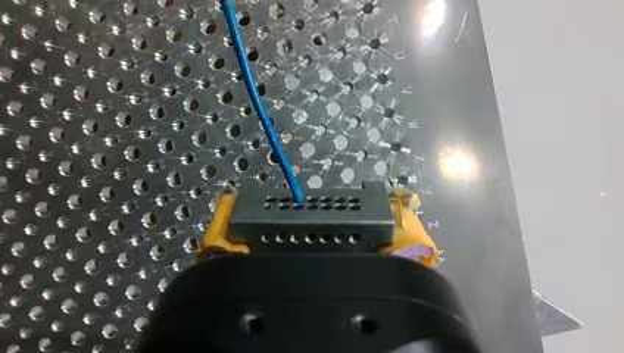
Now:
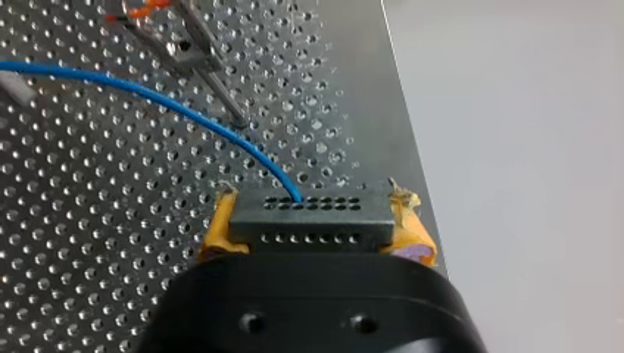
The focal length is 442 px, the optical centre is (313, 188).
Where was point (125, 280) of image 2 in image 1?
[65, 116]
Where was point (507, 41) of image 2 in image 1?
out of view
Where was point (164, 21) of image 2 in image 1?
out of view
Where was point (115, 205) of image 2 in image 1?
[39, 13]
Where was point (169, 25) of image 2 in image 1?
out of view
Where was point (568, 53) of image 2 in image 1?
out of view
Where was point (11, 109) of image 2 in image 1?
out of view
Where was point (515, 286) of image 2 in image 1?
[571, 114]
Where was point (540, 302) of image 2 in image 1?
[599, 133]
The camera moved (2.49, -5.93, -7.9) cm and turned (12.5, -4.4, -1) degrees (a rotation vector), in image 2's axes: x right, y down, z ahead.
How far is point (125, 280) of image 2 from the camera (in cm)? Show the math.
Same point in image 1: (65, 116)
Lens distortion: small
With the camera's turn undone = (65, 116) rotated by (-12.5, 4.4, 1) degrees = (111, 210)
Disparity in y = 210 − 280 = -70 px
Pixels from centre = 210 − 188 = 22 px
Depth = (focal length × move down − pixels from centre × move ahead) / disparity = (442 × (-5.93) − 22 × (-7.9)) / (-70) = (-2621.06 − (-173.8)) / (-70) = -2447.26 / (-70) = 35.0 cm
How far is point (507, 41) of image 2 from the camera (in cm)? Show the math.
Same point in image 1: out of view, so can't triangulate
Estimated depth ≈ 37.5 cm
